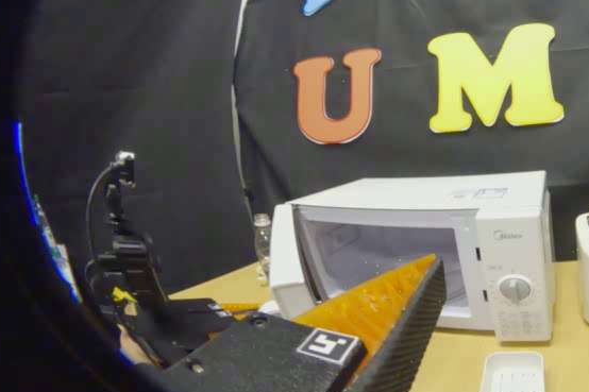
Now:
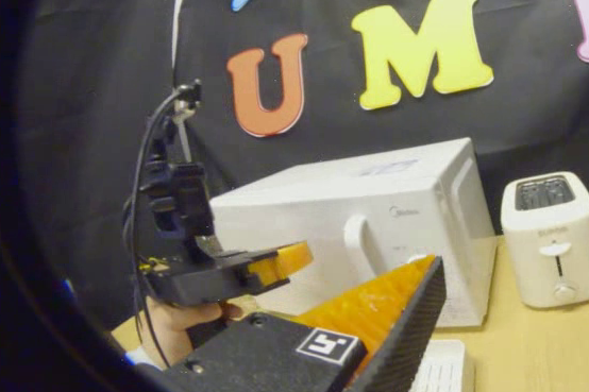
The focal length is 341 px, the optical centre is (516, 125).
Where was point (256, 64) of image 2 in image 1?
[325, 72]
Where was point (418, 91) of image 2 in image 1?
[489, 120]
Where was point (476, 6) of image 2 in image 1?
[552, 44]
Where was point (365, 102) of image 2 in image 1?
[435, 125]
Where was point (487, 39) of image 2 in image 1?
[560, 77]
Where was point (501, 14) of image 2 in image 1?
[575, 54]
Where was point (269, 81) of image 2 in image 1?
[337, 90]
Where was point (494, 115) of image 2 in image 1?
[562, 150]
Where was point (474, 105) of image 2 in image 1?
[543, 139]
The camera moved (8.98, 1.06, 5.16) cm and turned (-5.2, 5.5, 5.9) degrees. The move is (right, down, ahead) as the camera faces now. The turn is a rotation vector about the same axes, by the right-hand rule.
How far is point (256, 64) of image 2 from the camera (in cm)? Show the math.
Same point in image 1: (325, 72)
Lens distortion: too large to triangulate
Estimated depth: about 80.6 cm
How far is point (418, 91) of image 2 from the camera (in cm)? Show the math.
Same point in image 1: (489, 120)
Lens distortion: too large to triangulate
Estimated depth: about 84.0 cm
